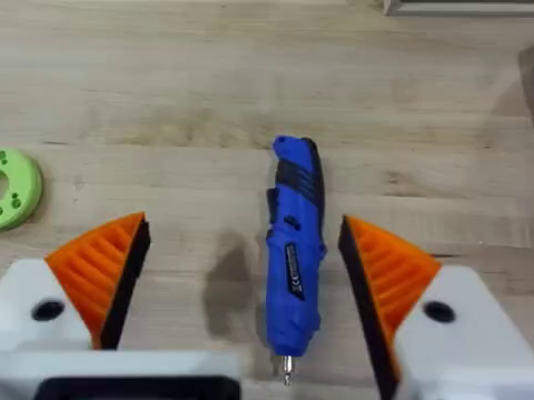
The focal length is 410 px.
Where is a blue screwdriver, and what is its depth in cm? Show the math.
Position in the image: (295, 196)
Edge pixels: (296, 138), (296, 357)
Span in the image = 357 - 138 = 219 px
Real span ≈ 20.0 cm
Distance from the camera = focal length * real span / span in the image = 410 * 20.0 / 219 = 37.4 cm
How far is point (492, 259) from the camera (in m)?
0.393
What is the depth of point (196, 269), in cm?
40.6
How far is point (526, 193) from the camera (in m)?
0.406
